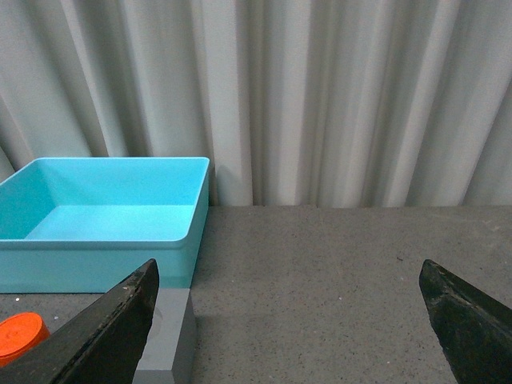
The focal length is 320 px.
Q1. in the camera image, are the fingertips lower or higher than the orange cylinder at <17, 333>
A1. higher

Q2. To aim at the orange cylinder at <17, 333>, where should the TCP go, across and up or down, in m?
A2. 0.229 m left, then 0.186 m down

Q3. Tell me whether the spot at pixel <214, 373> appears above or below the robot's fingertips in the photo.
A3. below

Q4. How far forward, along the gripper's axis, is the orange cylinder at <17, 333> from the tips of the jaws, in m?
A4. 0.112 m

